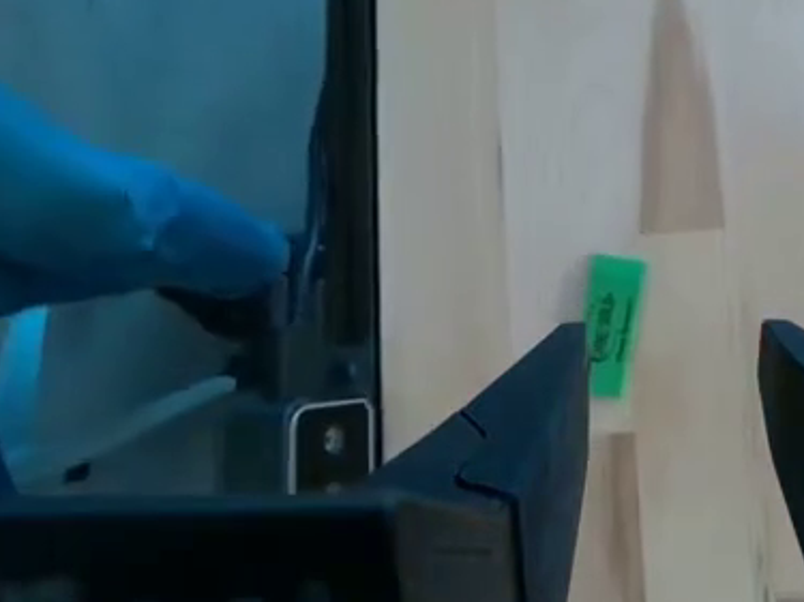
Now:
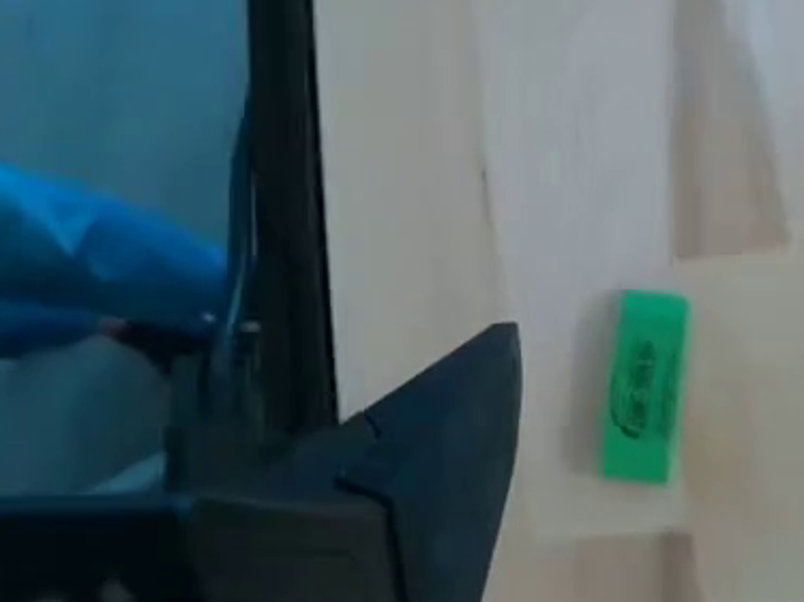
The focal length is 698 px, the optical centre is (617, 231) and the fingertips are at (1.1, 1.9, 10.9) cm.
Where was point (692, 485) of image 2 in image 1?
[639, 400]
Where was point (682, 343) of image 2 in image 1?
[638, 295]
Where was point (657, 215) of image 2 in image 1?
[627, 199]
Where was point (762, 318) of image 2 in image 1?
[700, 281]
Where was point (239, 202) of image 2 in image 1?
[313, 178]
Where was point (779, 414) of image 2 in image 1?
[706, 352]
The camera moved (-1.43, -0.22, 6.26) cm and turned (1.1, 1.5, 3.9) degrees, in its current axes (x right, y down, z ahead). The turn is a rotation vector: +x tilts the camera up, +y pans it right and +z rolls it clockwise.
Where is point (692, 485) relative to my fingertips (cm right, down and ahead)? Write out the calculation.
Same point in image 1: (639, 400)
Lens distortion: small
Without the rotation = (639, 400) rotated by (-1.1, -1.5, -3.9) degrees = (633, 413)
Shift in y = 413 - 485 = -72 px
Pixels from centre = 413 - 231 = 182 px
Depth = (focal length * move down - pixels from centre * move ahead) / shift = (698 * (-0.22) - 182 * 6.26) / (-72) = (-153.56 - 1139.32) / (-72) = -1292.88 / (-72) = 18.0 cm
Right of the camera = (x - centre x) * depth / focal length = (692 - 617) * 18.0 / 698 = 1.9 cm
Down from the camera = (y - centre y) * depth / focal length = (485 - 231) * 18.0 / 698 = 6.6 cm
Offset = (right, down, depth) - fingertips = (1.9, 6.6, 18.0) - (1.1, 1.9, 10.9) = (0.8, 4.7, 7.1) cm
If I closed now, would that point be between the fingertips? no
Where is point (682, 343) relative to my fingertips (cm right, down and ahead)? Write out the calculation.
Same point in image 1: (638, 295)
Lens distortion: small
Without the rotation = (638, 295) rotated by (-1.1, -1.5, -3.9) degrees = (625, 308)
Shift in x = 625 - 682 = -57 px
Pixels from centre = 625 - 617 = 8 px
Depth = (focal length * move right - pixels from centre * move ahead) / shift = (698 * (-1.43) - 8 * 6.26) / (-57) = (-998.14 - 50.08) / (-57) = -1048.22 / (-57) = 18.4 cm
Right of the camera = (x - centre x) * depth / focal length = (682 - 617) * 18.4 / 698 = 1.7 cm
Down from the camera = (y - centre y) * depth / focal length = (343 - 231) * 18.4 / 698 = 3.0 cm
Offset = (right, down, depth) - fingertips = (1.7, 3.0, 18.4) - (1.1, 1.9, 10.9) = (0.6, 1.1, 7.5) cm
If I closed now, would that point be between the fingertips? no
